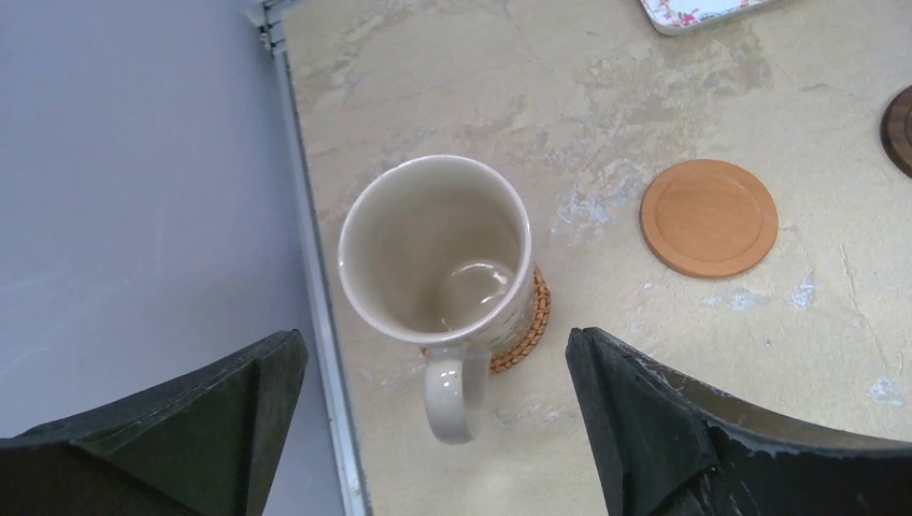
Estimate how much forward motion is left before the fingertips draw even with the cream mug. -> It's 12.8 centimeters.
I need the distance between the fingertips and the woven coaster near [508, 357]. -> It measures 19.0 centimeters.
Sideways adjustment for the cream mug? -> Around 1.0 centimeters to the left.
